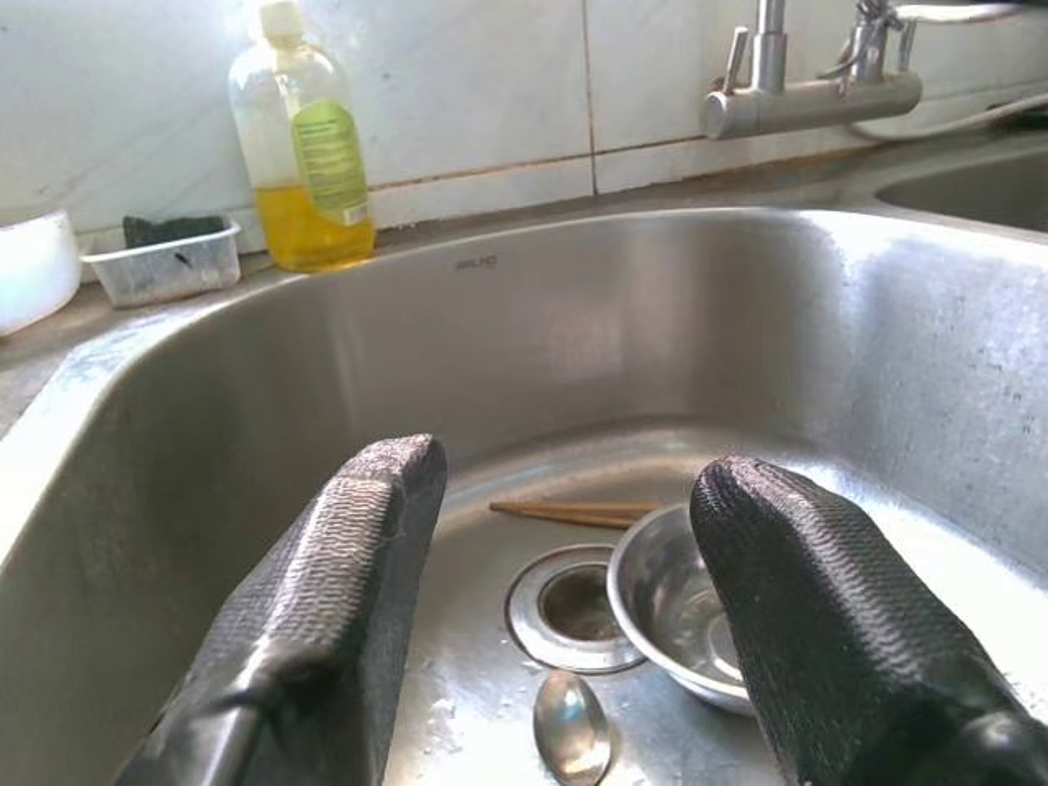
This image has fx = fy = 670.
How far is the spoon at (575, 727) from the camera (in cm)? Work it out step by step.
Real span ≈ 3.6 cm
Edges: (537, 746), (605, 713)
Apparent span = √((605 - 537)² + (746 - 713)²) = 76 px
Depth = focal length · real span / apparent span = 670 · 3.6 / 76 = 31.7 cm
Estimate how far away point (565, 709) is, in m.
0.32
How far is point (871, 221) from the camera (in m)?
0.40
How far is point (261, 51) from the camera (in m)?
0.37
